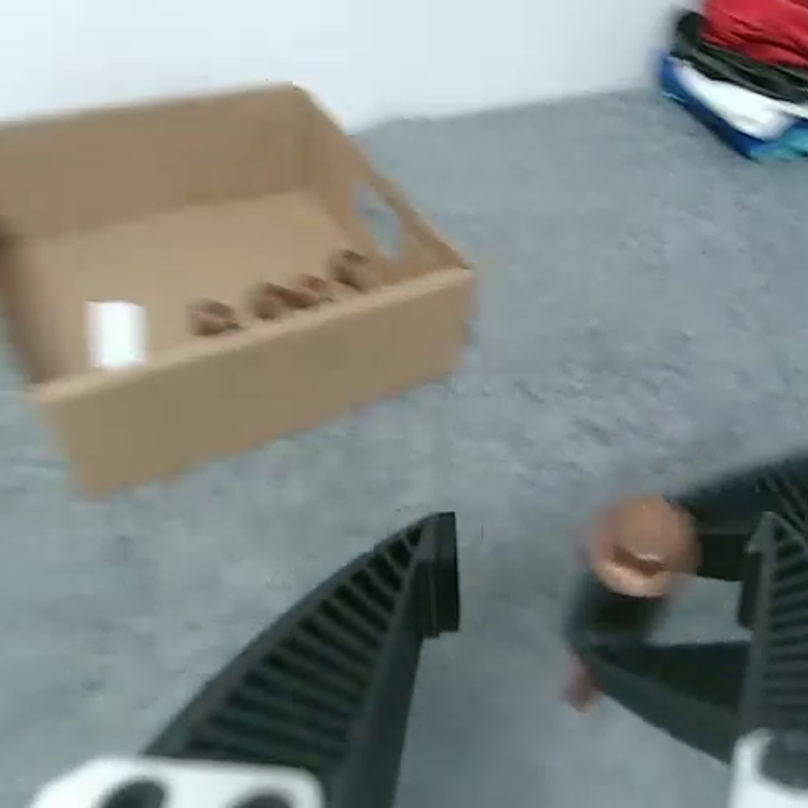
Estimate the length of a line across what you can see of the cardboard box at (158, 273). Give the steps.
Actual size ≈ 20.4 cm
Opposite edges: (4, 324), (401, 195)
Apparent size = √((401 - 4)² + (324 - 195)²) = 417 px
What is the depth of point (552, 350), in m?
0.43
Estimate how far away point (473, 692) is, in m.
0.29
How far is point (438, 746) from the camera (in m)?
0.28
